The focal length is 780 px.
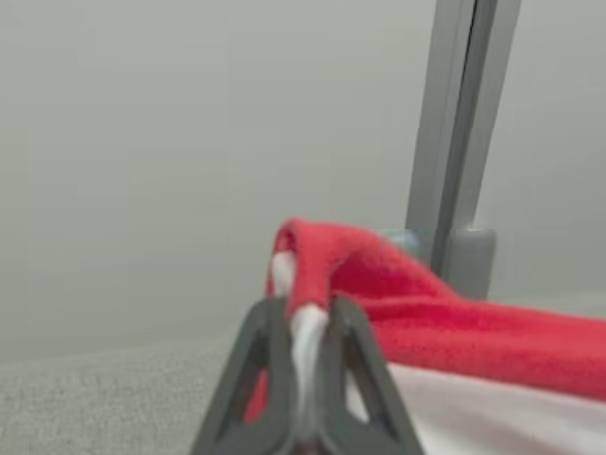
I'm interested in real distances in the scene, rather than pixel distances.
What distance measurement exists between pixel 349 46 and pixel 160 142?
14.2 centimetres

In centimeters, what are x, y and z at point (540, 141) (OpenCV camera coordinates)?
(18.4, -6.6, 59.8)

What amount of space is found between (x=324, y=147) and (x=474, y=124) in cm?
11.7

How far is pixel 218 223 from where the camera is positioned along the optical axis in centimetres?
56.0

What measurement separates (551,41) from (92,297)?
38.1cm

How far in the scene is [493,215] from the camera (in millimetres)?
623

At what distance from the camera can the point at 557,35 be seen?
558mm

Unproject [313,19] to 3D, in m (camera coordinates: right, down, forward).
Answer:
(0.007, -0.134, 0.508)

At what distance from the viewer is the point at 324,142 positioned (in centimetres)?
55.0

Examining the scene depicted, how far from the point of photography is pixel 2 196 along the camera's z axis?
51.5cm

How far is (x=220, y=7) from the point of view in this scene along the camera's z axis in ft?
1.609

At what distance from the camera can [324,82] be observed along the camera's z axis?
52.9cm

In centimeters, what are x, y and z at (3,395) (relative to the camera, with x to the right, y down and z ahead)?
(-10.6, 6.0, 27.3)

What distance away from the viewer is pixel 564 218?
63.9cm

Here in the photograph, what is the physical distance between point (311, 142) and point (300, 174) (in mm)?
25

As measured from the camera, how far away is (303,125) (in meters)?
0.540
